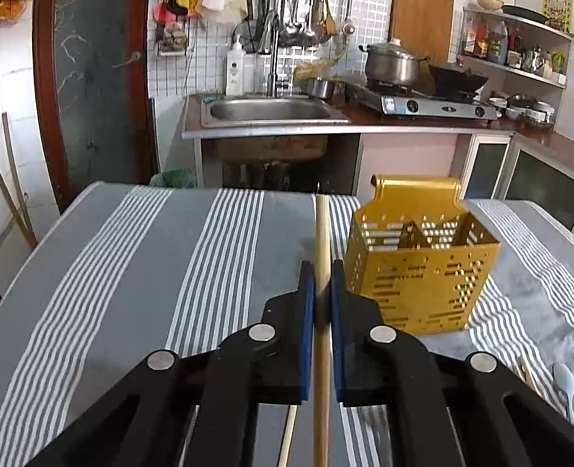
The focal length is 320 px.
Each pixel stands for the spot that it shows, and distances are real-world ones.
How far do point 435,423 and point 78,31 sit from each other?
67.43 inches

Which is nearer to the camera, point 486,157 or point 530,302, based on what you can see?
point 530,302

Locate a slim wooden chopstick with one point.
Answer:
[320,235]

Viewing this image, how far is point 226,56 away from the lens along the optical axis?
1319mm

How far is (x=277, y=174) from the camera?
1.565 metres

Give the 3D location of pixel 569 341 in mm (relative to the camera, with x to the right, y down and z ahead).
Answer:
(369, 165, 295)

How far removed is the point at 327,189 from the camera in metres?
1.438

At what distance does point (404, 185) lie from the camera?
32.6 centimetres

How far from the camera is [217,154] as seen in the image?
1098 mm

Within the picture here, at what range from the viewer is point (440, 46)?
58.61 inches

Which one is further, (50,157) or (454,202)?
(50,157)

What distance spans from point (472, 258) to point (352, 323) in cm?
26.3

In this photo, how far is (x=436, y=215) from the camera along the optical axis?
0.347 meters

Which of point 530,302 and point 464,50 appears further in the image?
point 464,50

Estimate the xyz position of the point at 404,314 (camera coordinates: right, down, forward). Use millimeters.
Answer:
(125, 91, 328)

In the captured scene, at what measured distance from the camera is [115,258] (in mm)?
422

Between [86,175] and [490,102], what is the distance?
2438 mm

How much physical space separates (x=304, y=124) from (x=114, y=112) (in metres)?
0.982
